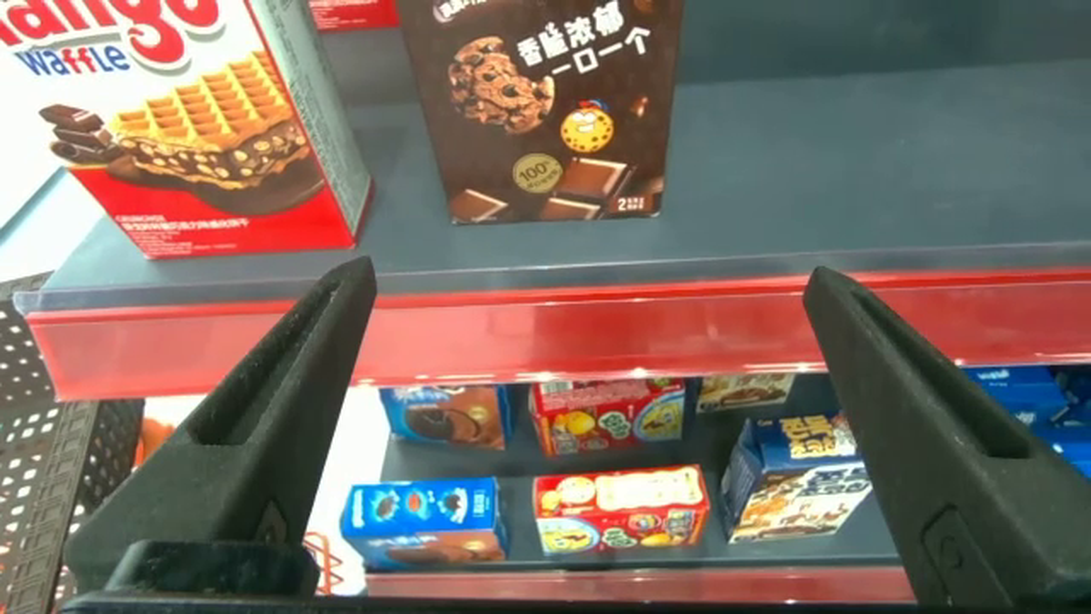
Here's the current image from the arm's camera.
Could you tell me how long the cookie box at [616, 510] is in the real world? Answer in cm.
roughly 14.8 centimeters

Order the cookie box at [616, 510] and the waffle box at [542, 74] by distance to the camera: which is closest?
the waffle box

